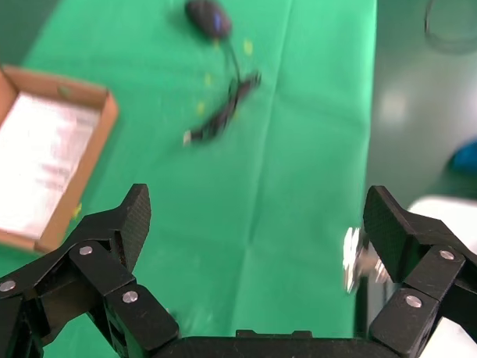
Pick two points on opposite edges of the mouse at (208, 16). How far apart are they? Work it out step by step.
Real span ≈ 5.7 cm
Edge pixels: (197, 28), (220, 5)
Apparent span = √((220 - 197)² + (28 - 5)²) = 33 px
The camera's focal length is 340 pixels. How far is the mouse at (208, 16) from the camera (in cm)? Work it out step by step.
Depth = focal length · real span / apparent span = 340 · 5.7 / 33 = 58.7 cm
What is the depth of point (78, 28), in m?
0.59
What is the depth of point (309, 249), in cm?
44.9
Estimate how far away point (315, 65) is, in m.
0.57
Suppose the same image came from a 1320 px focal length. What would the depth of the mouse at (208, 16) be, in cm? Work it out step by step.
Depth = focal length · real span / apparent span = 1320 · 5.7 / 33 = 228.0 cm
